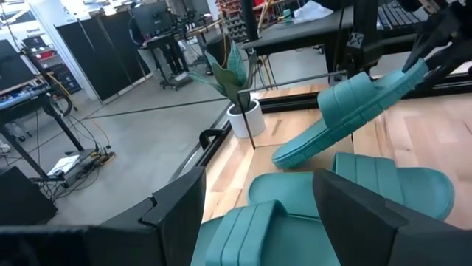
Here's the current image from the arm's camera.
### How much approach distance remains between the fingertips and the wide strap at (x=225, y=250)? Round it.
15 cm.

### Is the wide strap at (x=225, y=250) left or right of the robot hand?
Left.

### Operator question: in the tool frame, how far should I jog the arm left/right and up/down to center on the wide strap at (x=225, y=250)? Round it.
Left 3 cm and down 20 cm.

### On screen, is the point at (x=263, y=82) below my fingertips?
No.

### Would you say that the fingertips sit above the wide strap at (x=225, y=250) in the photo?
Yes.

